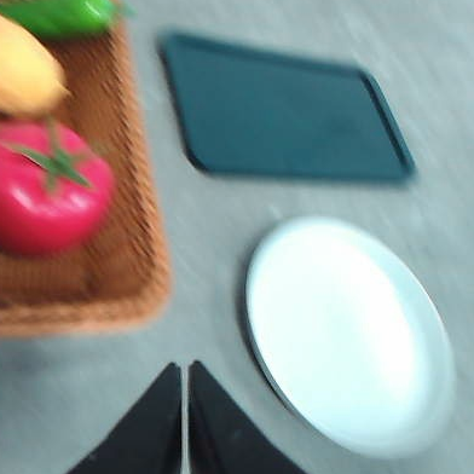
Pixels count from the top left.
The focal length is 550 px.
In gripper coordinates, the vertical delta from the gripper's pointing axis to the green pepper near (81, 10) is 9.0cm up.
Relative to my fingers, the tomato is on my left.
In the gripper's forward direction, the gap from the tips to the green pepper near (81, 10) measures 31.2cm.
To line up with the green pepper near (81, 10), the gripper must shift left.
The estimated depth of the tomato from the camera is 29.2cm.
